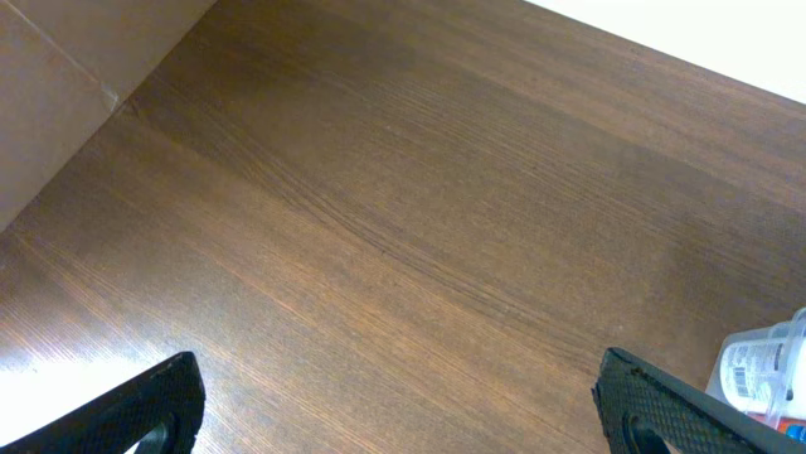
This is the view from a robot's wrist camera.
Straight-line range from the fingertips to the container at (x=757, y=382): 0.405 metres.
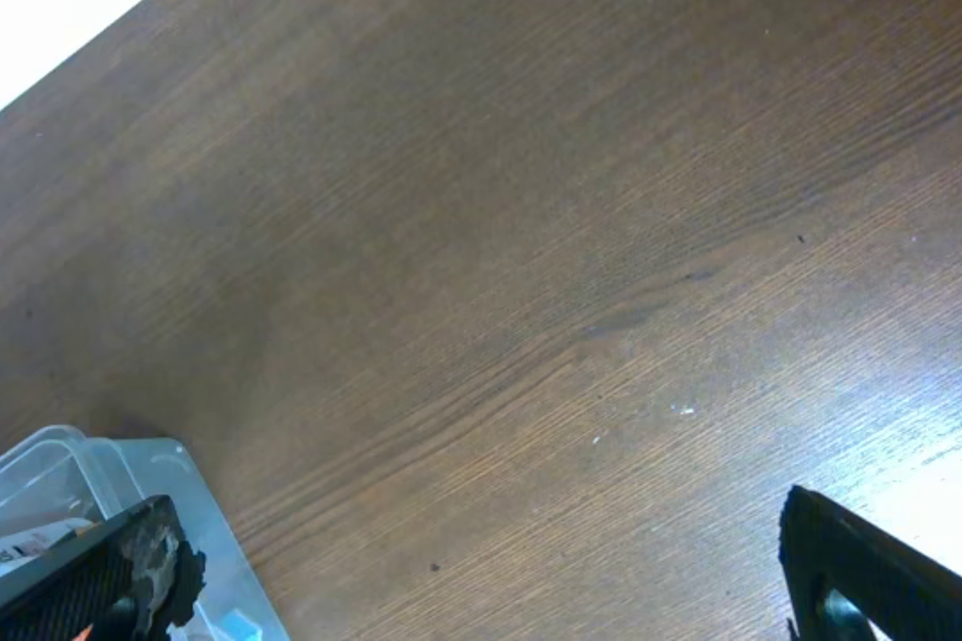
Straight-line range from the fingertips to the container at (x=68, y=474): 0.326 metres.
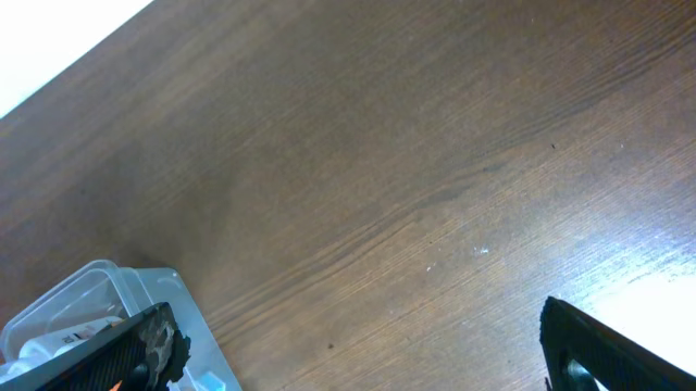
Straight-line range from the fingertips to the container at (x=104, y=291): 0.334 metres.
